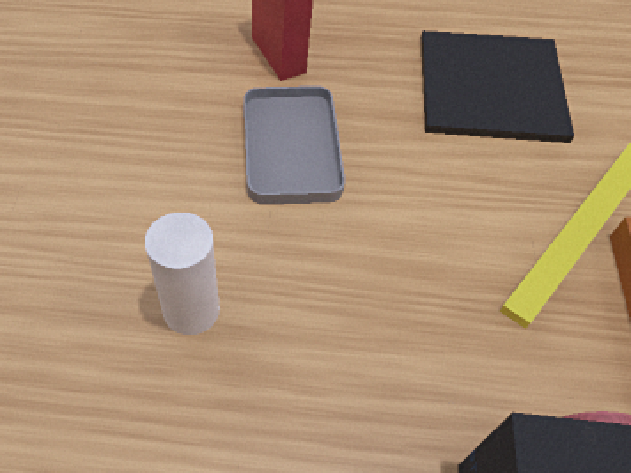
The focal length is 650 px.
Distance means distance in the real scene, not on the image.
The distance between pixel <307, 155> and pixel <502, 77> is 0.17 m.
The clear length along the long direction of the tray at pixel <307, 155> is 0.10 m.
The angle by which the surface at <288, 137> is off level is 0 degrees.
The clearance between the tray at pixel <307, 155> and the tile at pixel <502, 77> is 0.06 m.
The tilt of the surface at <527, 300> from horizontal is 0 degrees.
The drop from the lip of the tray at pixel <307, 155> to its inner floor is 0.01 m.
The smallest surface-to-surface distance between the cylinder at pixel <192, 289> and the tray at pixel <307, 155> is 0.07 m.
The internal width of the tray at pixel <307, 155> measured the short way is 0.06 m.
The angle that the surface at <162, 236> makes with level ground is 0 degrees.
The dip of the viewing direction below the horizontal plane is 55 degrees.
